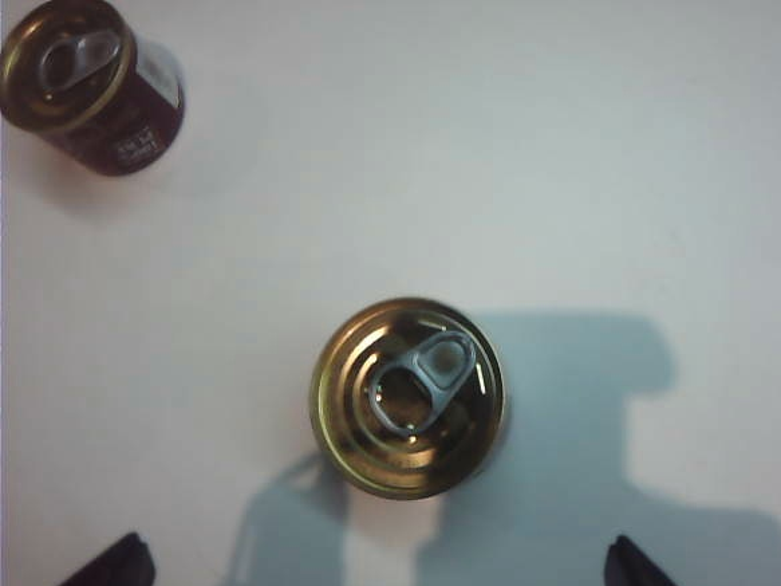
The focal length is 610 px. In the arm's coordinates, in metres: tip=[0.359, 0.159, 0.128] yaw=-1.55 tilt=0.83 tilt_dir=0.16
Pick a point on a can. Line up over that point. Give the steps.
Can: pixel (85, 86)
Spot straight below the gripper: (459, 524)
Offset right in the image: about -0.130 m
Offset up in the image: about 0.145 m
Image right, in the arm's axes = (cos(yaw), sin(yaw)) = (cos(-1.55), sin(-1.55)) = (0.021, -1.000)
Image up, in the arm's axes = (-sin(yaw), cos(yaw)) = (1.000, 0.021)
Move = offset right * image right + offset up * image up = -0.130 * (0.021, -1.000) + 0.145 * (1.000, 0.021) = (0.142, 0.133) m
Goal = tip + move = (0.359, 0.159) + (0.142, 0.133) = (0.501, 0.292) m
Distance to move = sqrt(0.142^2 + 0.133^2) = 0.195 m
Lined up before moving (within 0.02 m)? 0.195 >= 0.02, so no
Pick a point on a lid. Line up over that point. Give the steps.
Lid: pixel (67, 54)
Spot straight below the gripper: (459, 524)
Offset right in the image: about -0.140 m
Offset up in the image: about 0.159 m
Image right, in the arm's axes = (cos(yaw), sin(yaw)) = (cos(-1.55), sin(-1.55)) = (0.021, -1.000)
Image up, in the arm's axes = (-sin(yaw), cos(yaw)) = (1.000, 0.021)
Move = offset right * image right + offset up * image up = -0.140 * (0.021, -1.000) + 0.159 * (1.000, 0.021) = (0.156, 0.143) m
Goal = tip + move = (0.359, 0.159) + (0.156, 0.143) = (0.515, 0.302) m
Distance to move = sqrt(0.156^2 + 0.143^2) = 0.212 m
Lined up before moving (within 0.02 m)? 0.212 >= 0.02, so no
